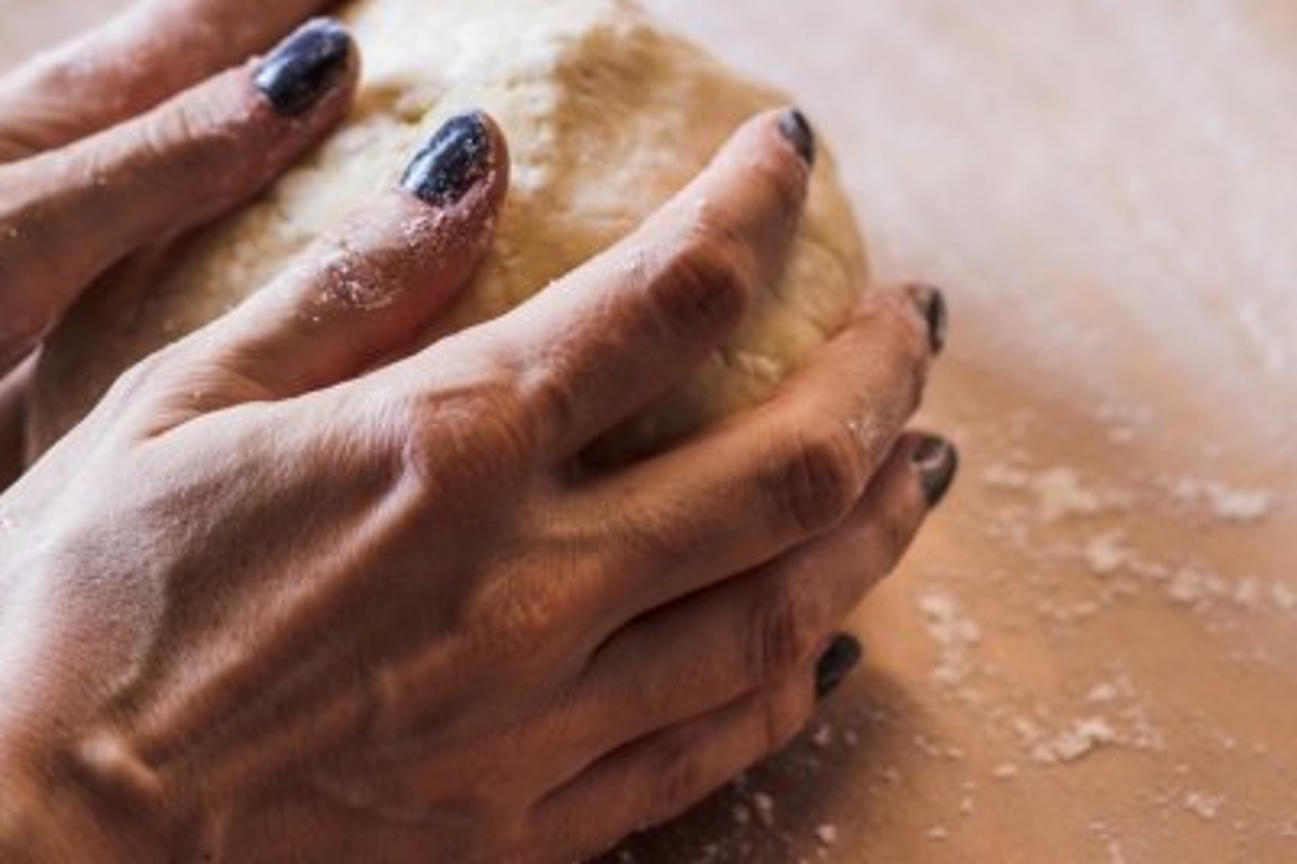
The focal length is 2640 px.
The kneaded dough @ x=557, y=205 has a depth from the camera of 20 inches.
